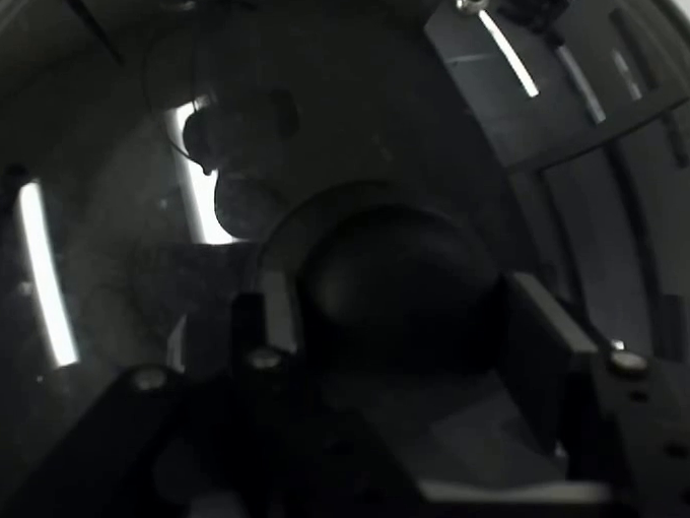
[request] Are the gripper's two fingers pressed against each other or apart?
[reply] Apart
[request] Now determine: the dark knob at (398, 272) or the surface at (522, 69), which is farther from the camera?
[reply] surface at (522, 69)
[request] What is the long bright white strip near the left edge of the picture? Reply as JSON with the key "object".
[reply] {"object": "reflection of a light"}
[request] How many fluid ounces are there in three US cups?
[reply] Three US cups hold 24 US fluid ounces.
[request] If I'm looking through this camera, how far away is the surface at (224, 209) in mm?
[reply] 191
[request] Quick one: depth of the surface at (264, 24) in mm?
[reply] 199
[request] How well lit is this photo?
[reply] The photo is very dark, with only a few bright patches standing out.
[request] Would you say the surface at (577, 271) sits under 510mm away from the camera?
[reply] yes
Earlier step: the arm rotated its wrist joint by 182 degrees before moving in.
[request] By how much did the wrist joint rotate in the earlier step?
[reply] The wrist joint rotated by 182 degrees.
